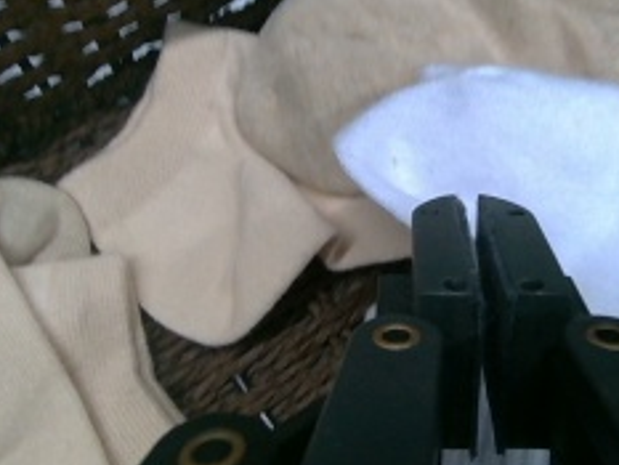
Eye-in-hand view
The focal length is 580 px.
- depth of pixel <22, 9>
Use millimeters. No need to be exact.
- About 151 millimetres
- From the camera's point of view, how much farther is pixel <54, 99> than pixel <328, 219>? Use millimeters. No need to be exact.
- About 32 millimetres
- the depth at pixel <235, 128>? Use millimeters. No need to be exact.
- About 165 millimetres
- How far back from the lens is pixel <588, 1>? Use millimeters. No need to be exact.
- About 165 millimetres
